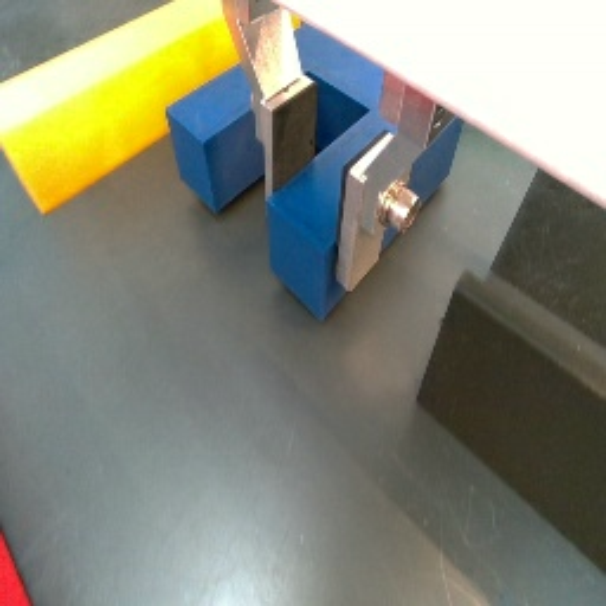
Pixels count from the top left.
How far off is the spot at (280,486) from whoever took this picture? Round it.
Looks like 12 centimeters.
Which is further into the scene, the spot at (377,498) or the spot at (107,29)?
The spot at (107,29) is farther.
The spot at (72,226) is further than the spot at (405,491) by how much? Round it.
7 centimeters, approximately.
